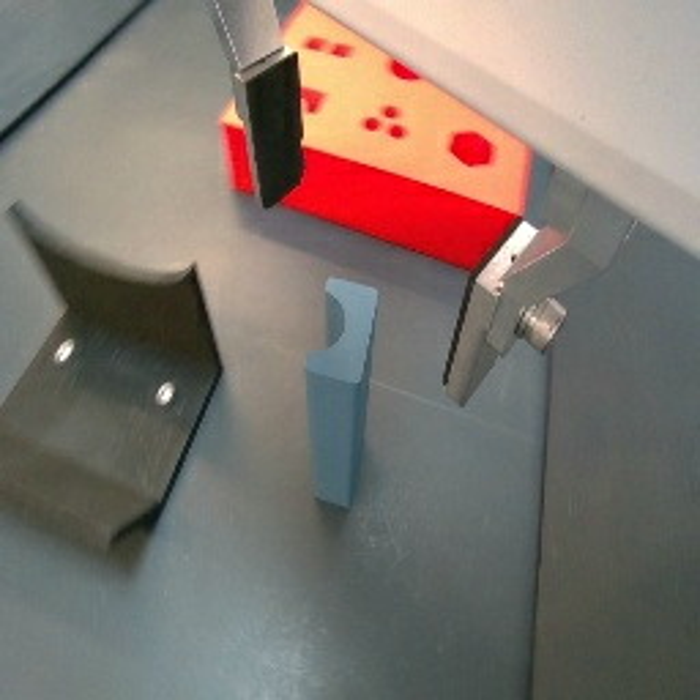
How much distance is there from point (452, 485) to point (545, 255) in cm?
17.5

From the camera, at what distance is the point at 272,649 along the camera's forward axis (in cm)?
21.3

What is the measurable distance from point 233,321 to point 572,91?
0.874 feet

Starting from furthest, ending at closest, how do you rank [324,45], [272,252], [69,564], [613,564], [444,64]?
[324,45]
[272,252]
[69,564]
[613,564]
[444,64]

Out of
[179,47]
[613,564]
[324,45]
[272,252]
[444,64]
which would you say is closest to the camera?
[444,64]

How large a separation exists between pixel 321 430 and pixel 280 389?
3.57 inches

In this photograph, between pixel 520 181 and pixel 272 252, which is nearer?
pixel 520 181

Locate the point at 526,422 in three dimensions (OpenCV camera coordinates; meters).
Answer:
(0.119, 0.035, 0.273)

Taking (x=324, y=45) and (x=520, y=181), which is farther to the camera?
(x=324, y=45)

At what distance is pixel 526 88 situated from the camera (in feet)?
0.223

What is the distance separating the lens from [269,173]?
0.467 ft

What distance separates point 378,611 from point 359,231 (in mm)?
215

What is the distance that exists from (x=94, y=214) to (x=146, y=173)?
0.172ft

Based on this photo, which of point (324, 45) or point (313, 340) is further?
point (324, 45)

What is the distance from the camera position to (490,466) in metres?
0.259

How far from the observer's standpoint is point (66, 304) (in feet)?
0.948

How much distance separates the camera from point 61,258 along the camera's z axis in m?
0.255

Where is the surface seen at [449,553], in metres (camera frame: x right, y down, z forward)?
(0.060, 0.085, 0.236)

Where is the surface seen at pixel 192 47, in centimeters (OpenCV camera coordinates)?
(-16.8, -25.5, 47.6)

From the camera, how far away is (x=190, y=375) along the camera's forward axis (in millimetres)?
275

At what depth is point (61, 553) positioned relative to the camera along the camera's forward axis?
0.760 feet

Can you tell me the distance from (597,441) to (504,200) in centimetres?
13.2

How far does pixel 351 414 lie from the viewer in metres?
0.179
